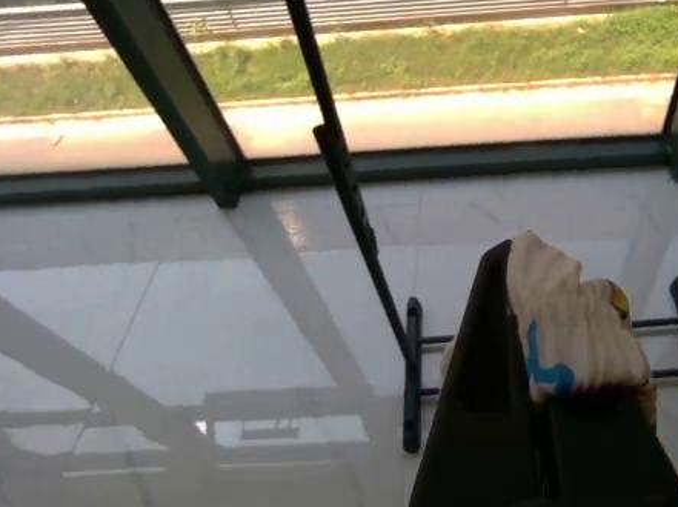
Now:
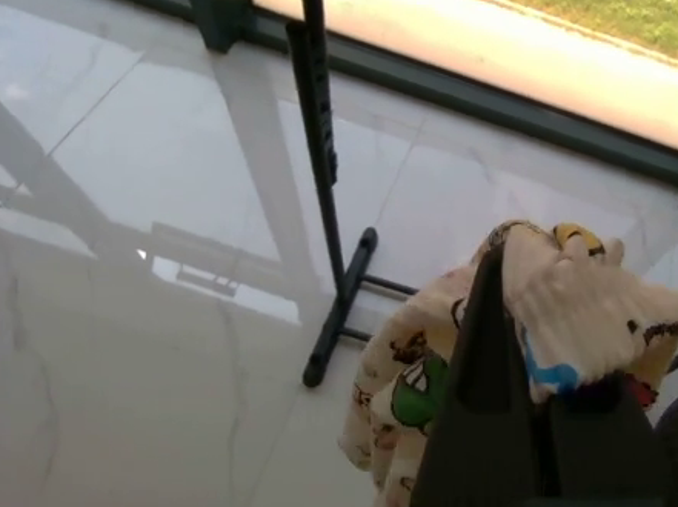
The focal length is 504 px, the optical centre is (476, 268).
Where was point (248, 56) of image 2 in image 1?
[254, 201]
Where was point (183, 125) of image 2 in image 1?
[225, 274]
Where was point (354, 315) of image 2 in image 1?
[425, 376]
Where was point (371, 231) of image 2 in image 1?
[413, 300]
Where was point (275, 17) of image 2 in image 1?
[267, 162]
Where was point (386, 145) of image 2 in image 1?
[397, 226]
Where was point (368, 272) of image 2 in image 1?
[423, 335]
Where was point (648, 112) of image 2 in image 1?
[604, 115]
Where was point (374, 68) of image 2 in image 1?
[363, 170]
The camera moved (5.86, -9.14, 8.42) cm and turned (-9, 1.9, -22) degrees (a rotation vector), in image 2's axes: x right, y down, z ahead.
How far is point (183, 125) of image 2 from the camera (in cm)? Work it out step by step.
Match in image 1: (225, 274)
Lens distortion: small
With the camera's turn undone = (225, 274) rotated by (9, -1.9, 22) degrees = (230, 93)
Shift in x = 230 - 183 = 47 px
Pixels from centre = 230 - 476 = -246 px
Depth = (focal length * move right - pixels from centre * move ahead) / shift = (504 * 5.86 - (-246) * 8.42) / 47 = (2953.44 - (-2071.32)) / 47 = 5024.76 / 47 = 106.9 cm
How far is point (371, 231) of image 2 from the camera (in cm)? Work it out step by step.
Match in image 1: (413, 300)
Lens distortion: small
With the camera's turn undone = (413, 300) rotated by (9, -1.9, 22) degrees = (404, 193)
Shift in y = 193 - 231 = -38 px
Pixels from centre = 193 - 268 = -75 px
Depth = (focal length * move down - pixels from centre * move ahead) / shift = (504 * (-9.14) - (-75) * 8.42) / (-38) = (-4606.56 - (-631.5)) / (-38) = -3975.06 / (-38) = 104.6 cm
